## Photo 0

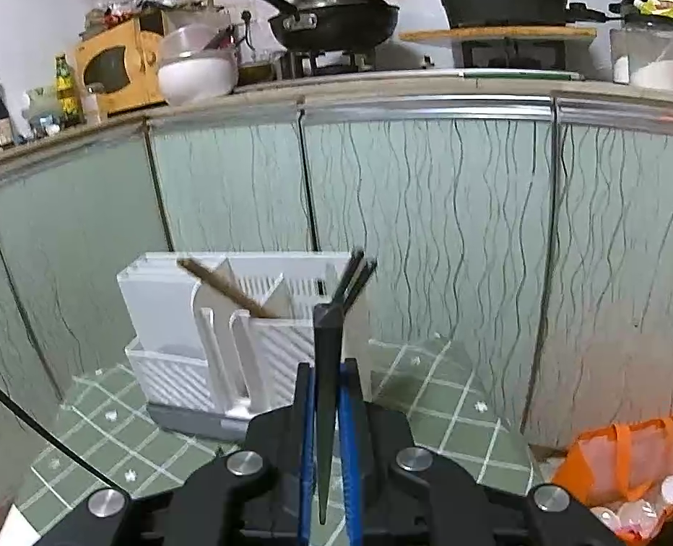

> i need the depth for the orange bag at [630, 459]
From the lens, the orange bag at [630, 459] is about 53 centimeters away.
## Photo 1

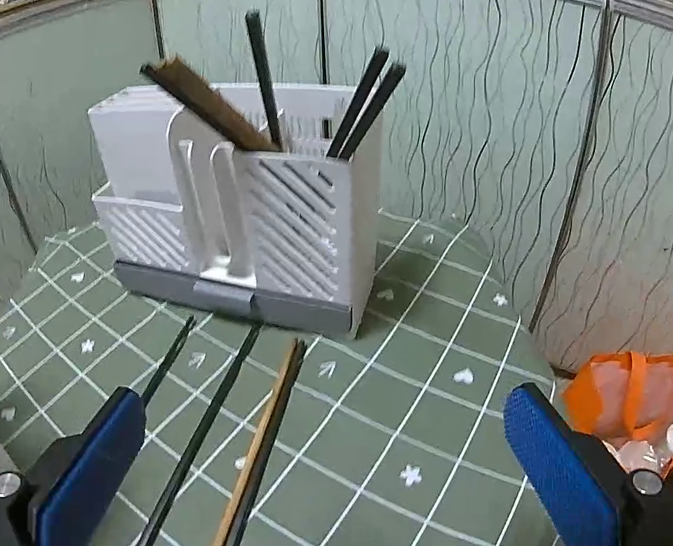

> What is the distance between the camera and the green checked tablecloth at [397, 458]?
From where the picture was taken, the green checked tablecloth at [397, 458] is about 28 centimeters away.
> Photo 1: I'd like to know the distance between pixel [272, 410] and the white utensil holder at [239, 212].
From pixel [272, 410] to the white utensil holder at [239, 212] it is 15 centimeters.
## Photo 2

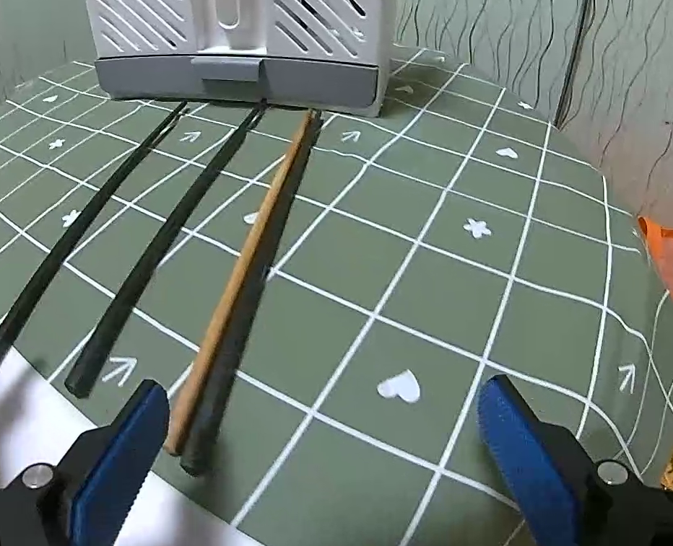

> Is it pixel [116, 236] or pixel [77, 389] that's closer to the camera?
Weighing pixel [116, 236] against pixel [77, 389] for camera distance, the nearer is pixel [77, 389].
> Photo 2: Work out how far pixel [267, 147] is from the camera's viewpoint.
In camera coordinates, pixel [267, 147] has a depth of 27 centimeters.
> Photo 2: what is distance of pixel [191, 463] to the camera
The range from the camera to pixel [191, 463] is 13 centimeters.
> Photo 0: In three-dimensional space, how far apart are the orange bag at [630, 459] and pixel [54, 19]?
The orange bag at [630, 459] and pixel [54, 19] sit about 194 centimeters from each other.
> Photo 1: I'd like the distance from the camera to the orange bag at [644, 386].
The distance from the camera to the orange bag at [644, 386] is 51 centimeters.
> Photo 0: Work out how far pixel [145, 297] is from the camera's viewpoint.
The distance from the camera to pixel [145, 297] comes out to 41 centimeters.
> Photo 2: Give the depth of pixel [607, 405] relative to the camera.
In camera coordinates, pixel [607, 405] has a depth of 16 centimeters.
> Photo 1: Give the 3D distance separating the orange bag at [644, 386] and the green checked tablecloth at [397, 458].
Taking depth into account, the orange bag at [644, 386] and the green checked tablecloth at [397, 458] are 46 centimeters apart.
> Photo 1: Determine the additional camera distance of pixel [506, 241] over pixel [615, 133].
Depth-wise, pixel [506, 241] exceeds pixel [615, 133] by 21 centimeters.
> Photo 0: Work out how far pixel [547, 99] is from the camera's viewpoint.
Looking through the camera, pixel [547, 99] is about 56 centimeters away.
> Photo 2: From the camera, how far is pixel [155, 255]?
The distance from the camera to pixel [155, 255] comes out to 20 centimeters.
